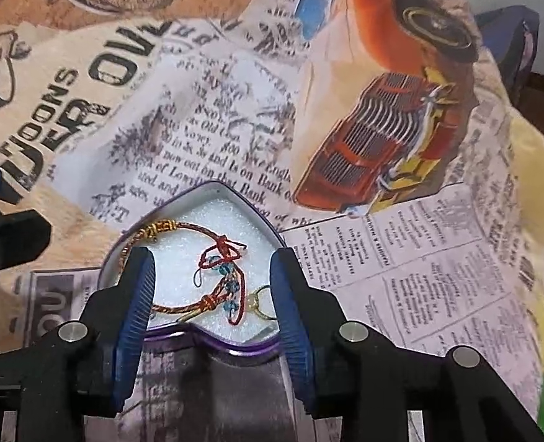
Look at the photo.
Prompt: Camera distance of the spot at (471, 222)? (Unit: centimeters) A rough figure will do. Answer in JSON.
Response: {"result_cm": 25}

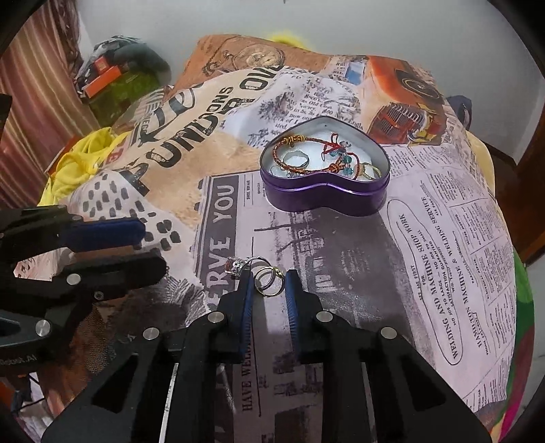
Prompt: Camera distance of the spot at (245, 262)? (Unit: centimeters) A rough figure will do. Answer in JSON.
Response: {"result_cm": 14}

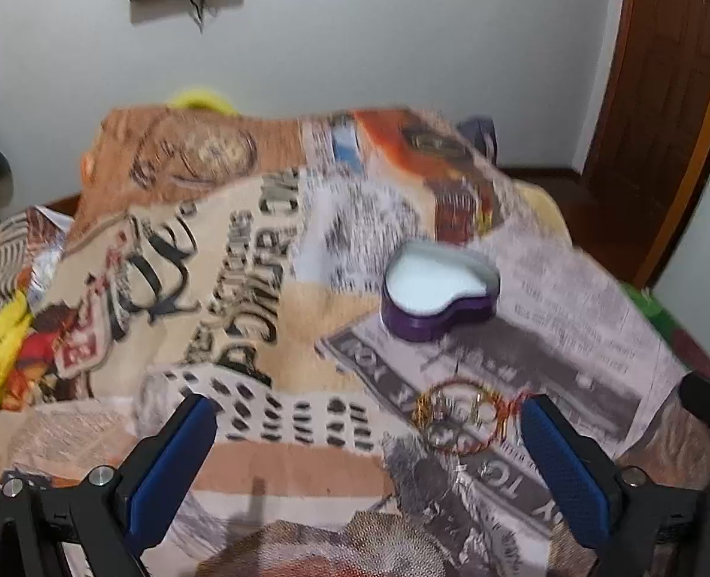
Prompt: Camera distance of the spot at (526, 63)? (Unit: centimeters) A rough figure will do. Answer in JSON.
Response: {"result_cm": 139}

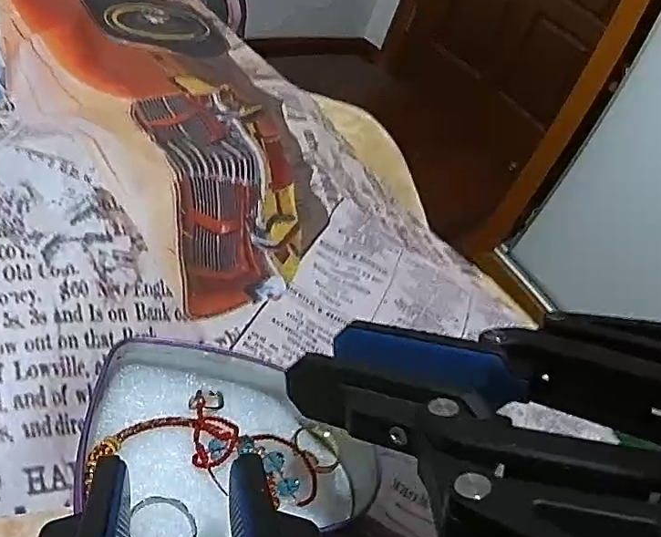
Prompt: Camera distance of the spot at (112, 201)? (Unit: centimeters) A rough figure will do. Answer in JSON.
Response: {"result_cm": 24}

